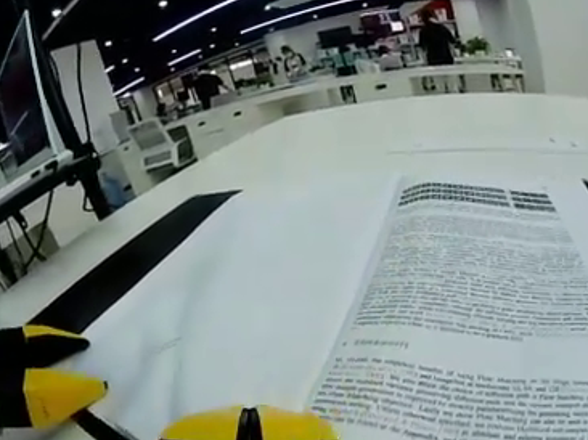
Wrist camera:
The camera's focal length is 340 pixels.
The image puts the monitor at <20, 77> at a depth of 38 centimeters.
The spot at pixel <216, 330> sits 17 centimeters from the camera.
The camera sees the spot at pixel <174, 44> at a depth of 523 centimeters.
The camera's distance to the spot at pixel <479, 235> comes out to 19 centimeters.
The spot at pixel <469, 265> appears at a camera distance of 16 centimeters.
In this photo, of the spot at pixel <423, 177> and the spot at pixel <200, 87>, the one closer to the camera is the spot at pixel <423, 177>.
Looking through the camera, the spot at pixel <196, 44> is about 540 centimeters away.
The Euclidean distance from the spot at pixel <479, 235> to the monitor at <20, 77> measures 63 centimeters.
